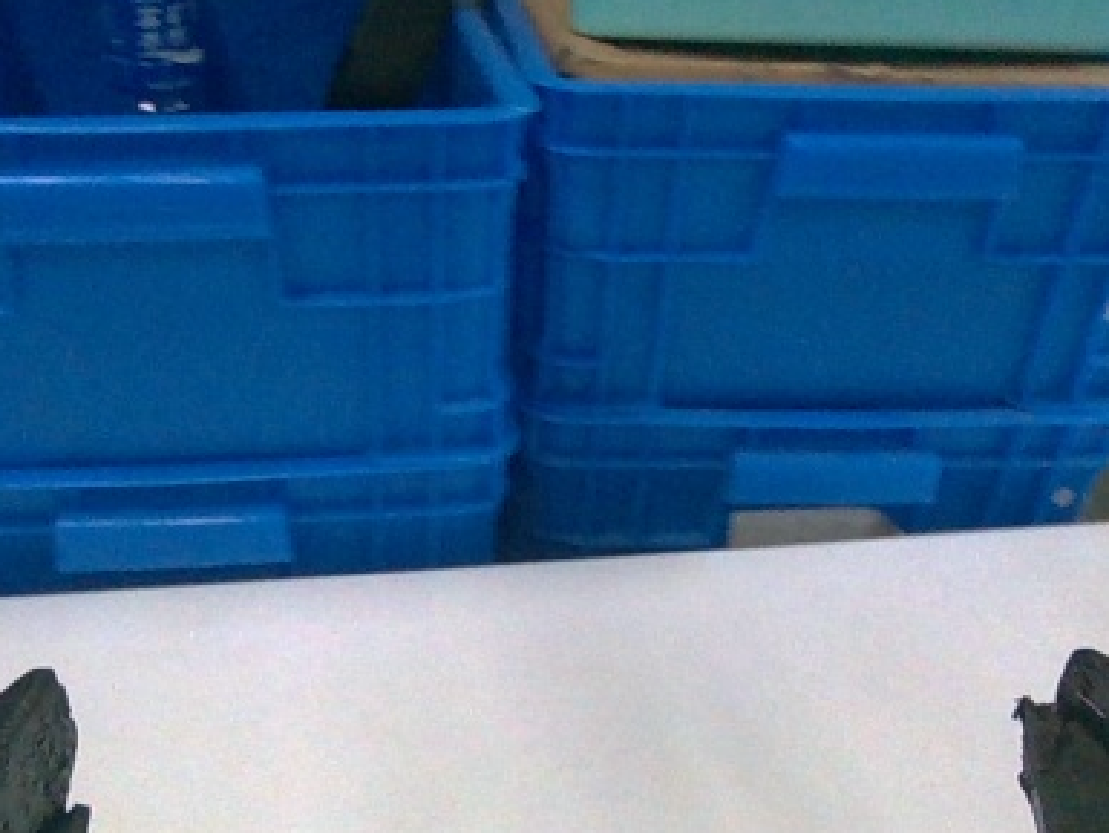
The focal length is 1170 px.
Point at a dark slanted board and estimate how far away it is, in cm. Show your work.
Location: (393, 12)
Opposite edges: (363, 8), (444, 39)
Span in the image = sqrt((444 - 363)^2 + (39 - 8)^2) = 87 px
Physical span: about 4.5 cm
Depth = focal length * physical span / span in the image = 1170 * 4.5 / 87 = 60.5 cm
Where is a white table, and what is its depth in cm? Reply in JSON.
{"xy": [519, 710], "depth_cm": 45.8}
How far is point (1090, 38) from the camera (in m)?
0.56
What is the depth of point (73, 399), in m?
0.49
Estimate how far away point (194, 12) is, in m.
0.73
